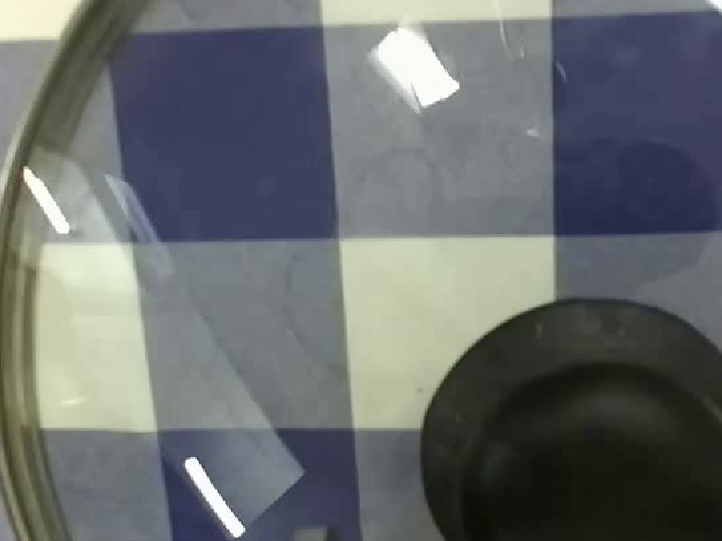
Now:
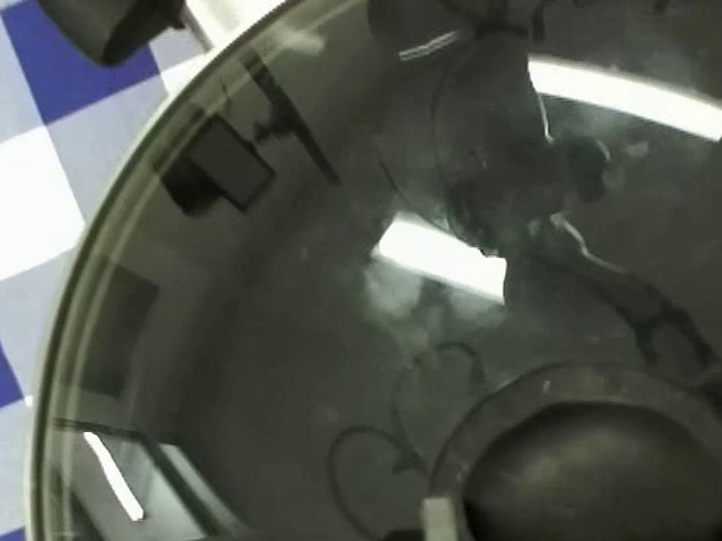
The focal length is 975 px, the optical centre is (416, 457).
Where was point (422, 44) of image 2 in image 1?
out of view
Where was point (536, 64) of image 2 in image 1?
out of view
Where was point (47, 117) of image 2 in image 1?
out of view
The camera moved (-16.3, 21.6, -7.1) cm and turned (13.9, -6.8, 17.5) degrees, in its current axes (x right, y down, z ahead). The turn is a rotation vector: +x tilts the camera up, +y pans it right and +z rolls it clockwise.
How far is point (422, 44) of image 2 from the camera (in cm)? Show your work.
In image 1: out of view, so can't triangulate
Estimated depth ≈ 19.3 cm
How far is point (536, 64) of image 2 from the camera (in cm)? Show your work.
In image 1: out of view, so can't triangulate
Estimated depth ≈ 19.0 cm
